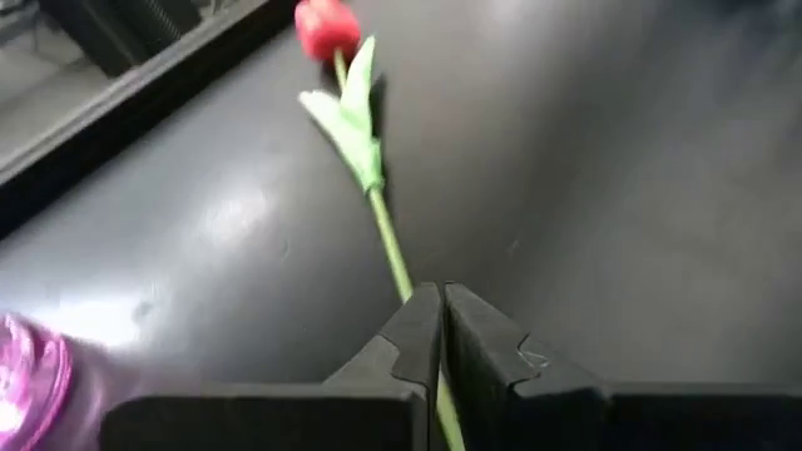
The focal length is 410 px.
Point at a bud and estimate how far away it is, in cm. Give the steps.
Location: (327, 24)
Endpoints: (296, 33), (360, 33)
Span in the image = 360 - 296 = 64 px
True span: about 3.9 cm
Depth = focal length * true span / span in the image = 410 * 3.9 / 64 = 25.0 cm
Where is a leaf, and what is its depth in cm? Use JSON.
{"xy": [354, 119], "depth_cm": 20.5}
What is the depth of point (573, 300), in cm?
14.2
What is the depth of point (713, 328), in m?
0.127
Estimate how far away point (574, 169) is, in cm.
17.3
